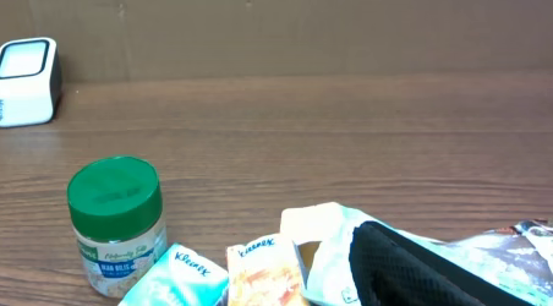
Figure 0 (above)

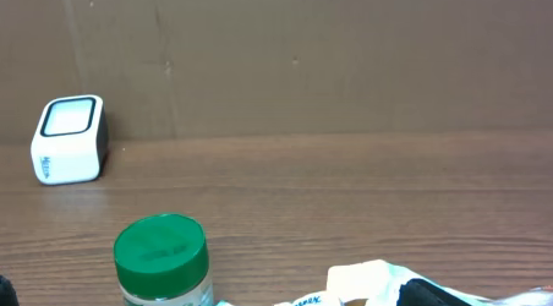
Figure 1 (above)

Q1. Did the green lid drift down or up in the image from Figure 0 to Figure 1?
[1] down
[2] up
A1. 1

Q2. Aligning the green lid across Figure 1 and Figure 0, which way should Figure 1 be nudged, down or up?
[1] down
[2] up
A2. 2

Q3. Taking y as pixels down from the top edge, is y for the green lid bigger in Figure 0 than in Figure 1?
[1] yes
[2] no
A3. 2

